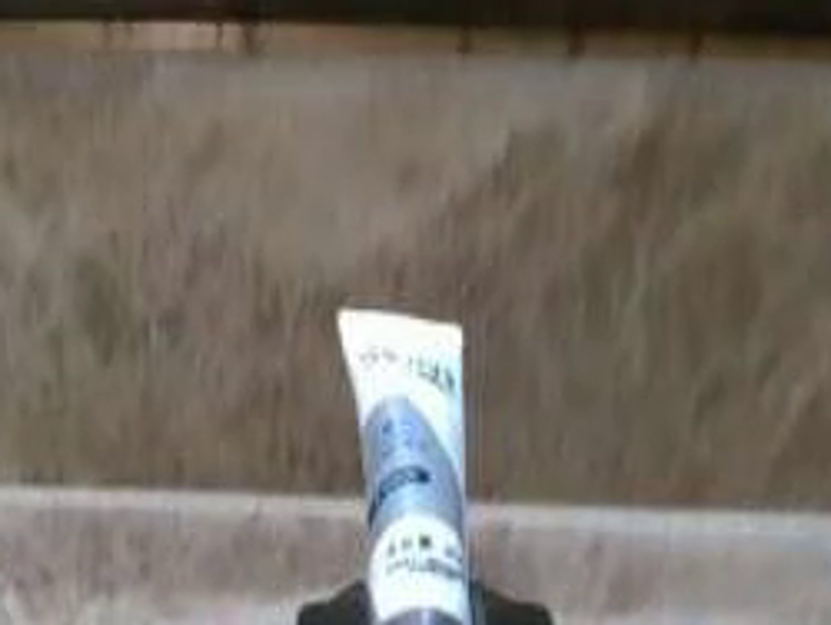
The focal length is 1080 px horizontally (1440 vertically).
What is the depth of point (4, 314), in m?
0.389
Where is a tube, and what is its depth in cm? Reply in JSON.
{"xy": [403, 364], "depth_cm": 25.9}
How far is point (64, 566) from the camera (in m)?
0.368
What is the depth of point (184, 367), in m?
0.390
